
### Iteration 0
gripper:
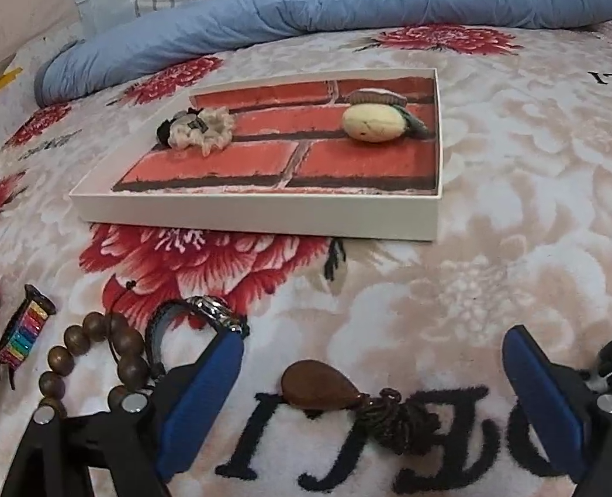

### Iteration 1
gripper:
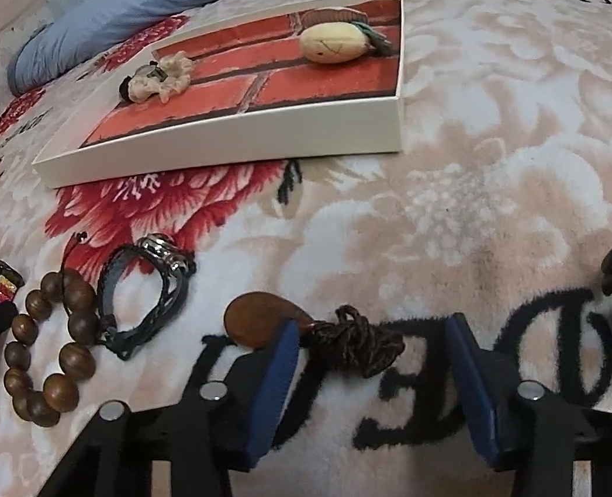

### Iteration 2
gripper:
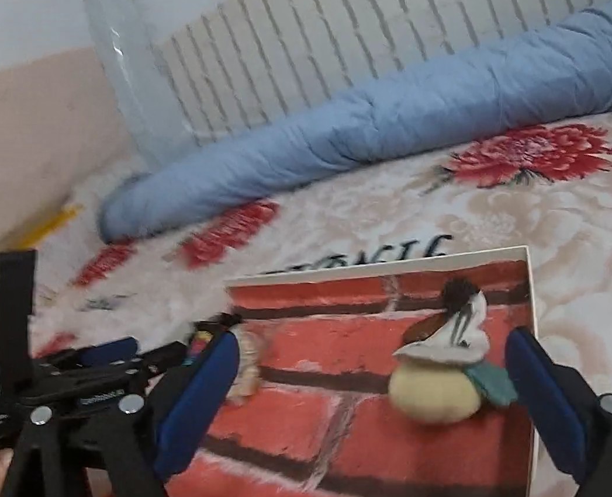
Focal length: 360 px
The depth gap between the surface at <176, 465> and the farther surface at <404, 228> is 32.7 cm.
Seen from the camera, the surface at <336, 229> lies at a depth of 48.4 cm.
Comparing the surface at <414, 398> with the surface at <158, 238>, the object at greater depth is the surface at <158, 238>.
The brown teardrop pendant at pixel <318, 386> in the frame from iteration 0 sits 15.6 cm from the camera.
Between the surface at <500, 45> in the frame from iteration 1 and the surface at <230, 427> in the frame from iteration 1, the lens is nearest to the surface at <230, 427> in the frame from iteration 1.
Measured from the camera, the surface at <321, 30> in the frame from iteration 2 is 97.0 cm away.
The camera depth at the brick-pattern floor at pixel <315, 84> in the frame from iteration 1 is 25.1 cm.
